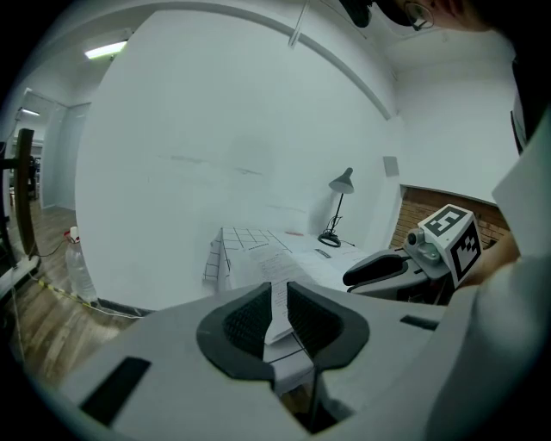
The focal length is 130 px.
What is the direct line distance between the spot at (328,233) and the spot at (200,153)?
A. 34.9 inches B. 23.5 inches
A.
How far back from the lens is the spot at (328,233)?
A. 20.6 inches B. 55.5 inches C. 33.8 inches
C.
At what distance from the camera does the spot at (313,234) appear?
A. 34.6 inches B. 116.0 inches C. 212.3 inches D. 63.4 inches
A.
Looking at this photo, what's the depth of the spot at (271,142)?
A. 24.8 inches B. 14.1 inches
A.
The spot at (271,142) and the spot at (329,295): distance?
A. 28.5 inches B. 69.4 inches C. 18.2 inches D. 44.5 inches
A.
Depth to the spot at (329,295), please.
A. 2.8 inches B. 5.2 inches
A.
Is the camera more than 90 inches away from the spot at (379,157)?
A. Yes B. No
B.
